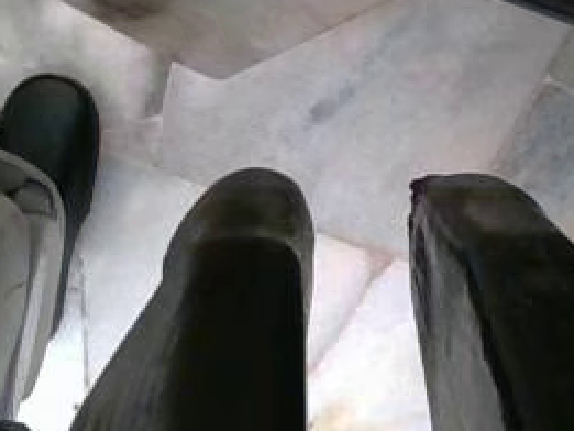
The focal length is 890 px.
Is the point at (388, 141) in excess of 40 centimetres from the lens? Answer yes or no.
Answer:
Yes
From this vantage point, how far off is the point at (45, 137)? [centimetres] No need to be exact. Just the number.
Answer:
58
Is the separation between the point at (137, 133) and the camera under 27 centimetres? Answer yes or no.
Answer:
No
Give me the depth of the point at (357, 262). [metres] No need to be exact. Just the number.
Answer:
0.67
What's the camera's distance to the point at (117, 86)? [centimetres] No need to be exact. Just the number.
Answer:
63
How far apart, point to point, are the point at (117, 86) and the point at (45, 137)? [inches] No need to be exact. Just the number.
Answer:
3
